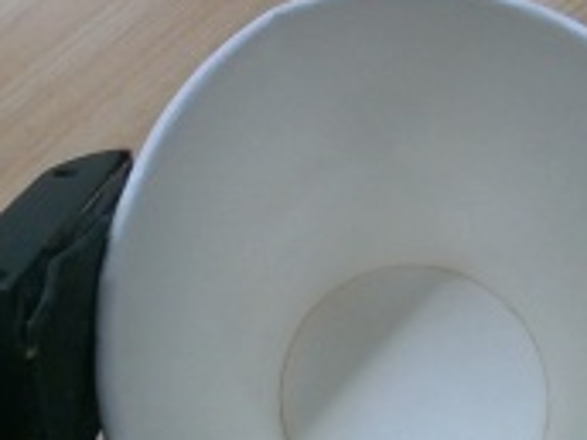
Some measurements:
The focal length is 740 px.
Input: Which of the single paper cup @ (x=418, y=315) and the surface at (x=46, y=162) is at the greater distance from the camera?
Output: The surface at (x=46, y=162).
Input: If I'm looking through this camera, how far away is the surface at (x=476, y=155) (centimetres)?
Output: 11 cm.
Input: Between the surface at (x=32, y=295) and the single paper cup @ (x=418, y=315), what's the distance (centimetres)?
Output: 8 cm.
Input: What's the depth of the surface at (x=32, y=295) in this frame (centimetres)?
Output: 7 cm.
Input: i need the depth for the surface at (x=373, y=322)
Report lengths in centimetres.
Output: 14 cm.
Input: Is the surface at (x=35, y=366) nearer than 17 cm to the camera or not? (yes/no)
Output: Yes.
